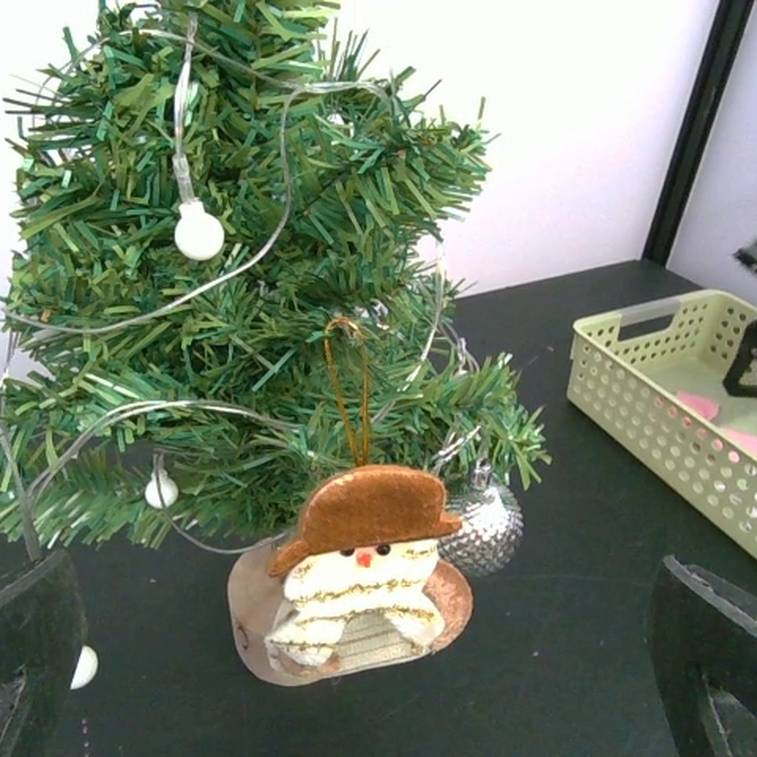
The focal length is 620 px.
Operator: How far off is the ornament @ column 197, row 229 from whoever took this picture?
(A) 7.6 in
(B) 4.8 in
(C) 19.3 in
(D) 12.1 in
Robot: A
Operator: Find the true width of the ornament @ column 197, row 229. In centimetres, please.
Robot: 1.4 cm
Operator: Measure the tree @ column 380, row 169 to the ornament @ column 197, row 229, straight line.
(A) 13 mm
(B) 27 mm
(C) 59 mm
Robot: C
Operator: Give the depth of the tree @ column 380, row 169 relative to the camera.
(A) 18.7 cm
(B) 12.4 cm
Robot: A
